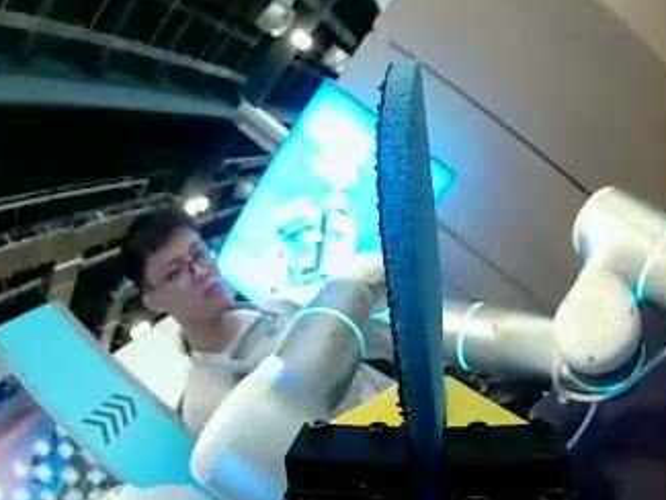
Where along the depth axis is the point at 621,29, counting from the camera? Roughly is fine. 1.2 m
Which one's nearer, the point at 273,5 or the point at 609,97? The point at 609,97
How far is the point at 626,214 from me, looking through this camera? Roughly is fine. 0.4 m
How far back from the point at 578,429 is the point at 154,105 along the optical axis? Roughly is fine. 5.4 m
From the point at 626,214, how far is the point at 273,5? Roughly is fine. 7.1 m
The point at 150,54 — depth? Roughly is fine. 5.7 m
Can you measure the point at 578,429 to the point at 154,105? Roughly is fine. 6.8 m
